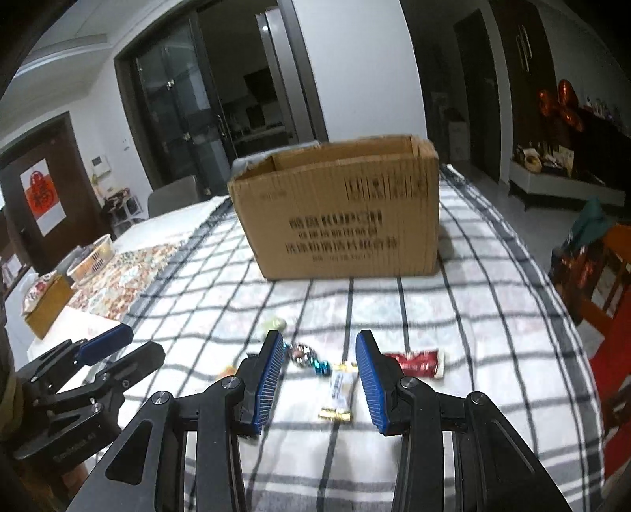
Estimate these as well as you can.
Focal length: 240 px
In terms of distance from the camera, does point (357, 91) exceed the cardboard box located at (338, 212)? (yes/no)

Yes.

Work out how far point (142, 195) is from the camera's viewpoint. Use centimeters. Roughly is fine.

173

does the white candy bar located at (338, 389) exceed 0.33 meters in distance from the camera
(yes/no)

No.

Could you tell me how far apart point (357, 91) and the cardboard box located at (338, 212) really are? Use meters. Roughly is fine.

1.27

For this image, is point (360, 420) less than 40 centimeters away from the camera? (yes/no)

Yes.

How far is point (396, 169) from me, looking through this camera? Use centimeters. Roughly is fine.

21

